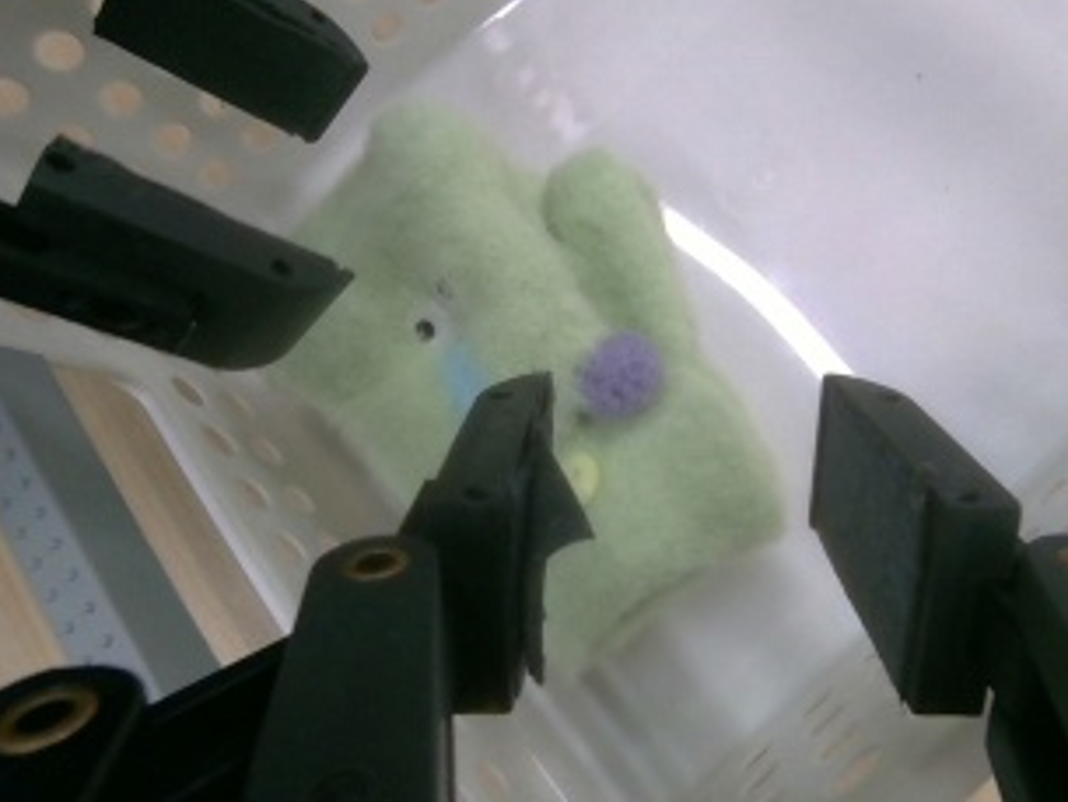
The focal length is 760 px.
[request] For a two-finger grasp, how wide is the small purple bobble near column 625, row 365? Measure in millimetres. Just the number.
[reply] 15
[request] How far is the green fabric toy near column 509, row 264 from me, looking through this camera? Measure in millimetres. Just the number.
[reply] 138
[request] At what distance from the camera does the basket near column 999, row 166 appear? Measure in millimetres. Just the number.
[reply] 185
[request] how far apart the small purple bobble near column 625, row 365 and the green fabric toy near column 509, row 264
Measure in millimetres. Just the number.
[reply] 28
